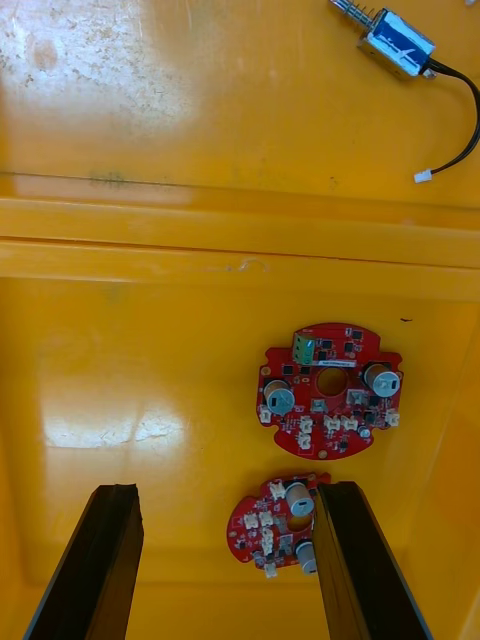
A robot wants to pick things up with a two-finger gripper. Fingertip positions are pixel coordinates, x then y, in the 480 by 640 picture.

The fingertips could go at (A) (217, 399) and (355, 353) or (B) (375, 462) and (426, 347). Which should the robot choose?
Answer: A

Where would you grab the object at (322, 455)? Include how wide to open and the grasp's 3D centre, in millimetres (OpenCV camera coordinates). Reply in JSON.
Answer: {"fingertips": [[267, 446], [305, 324]], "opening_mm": 90, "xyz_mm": [35, 50, 247]}

